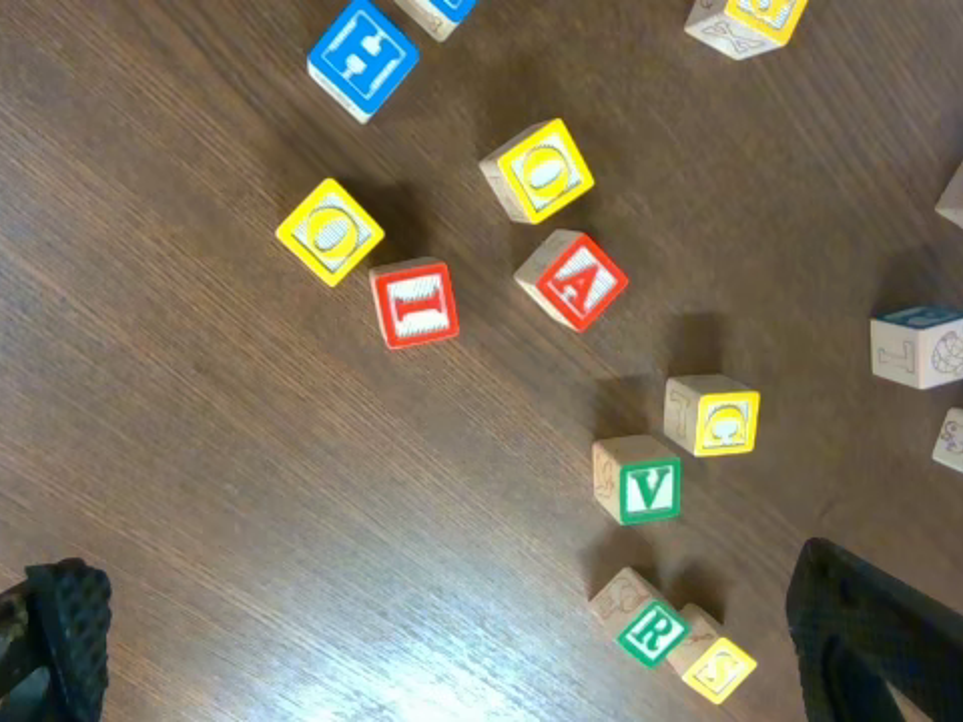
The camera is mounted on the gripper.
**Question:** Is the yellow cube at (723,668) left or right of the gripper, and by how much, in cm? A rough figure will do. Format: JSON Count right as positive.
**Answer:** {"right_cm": 15}

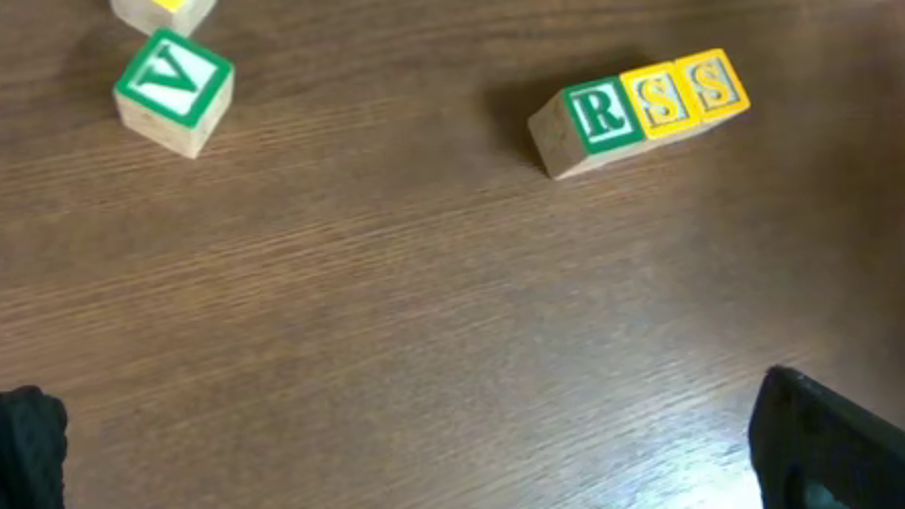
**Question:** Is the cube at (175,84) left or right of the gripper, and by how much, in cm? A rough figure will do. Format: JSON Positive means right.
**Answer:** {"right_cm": -7}

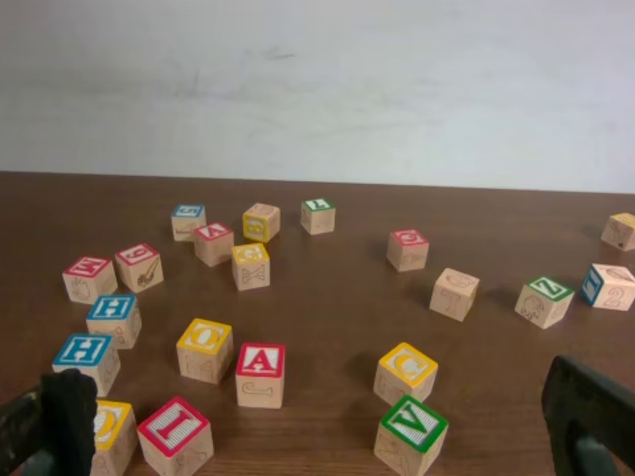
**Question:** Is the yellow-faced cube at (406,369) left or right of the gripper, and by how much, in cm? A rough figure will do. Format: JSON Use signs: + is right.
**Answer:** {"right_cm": 7}

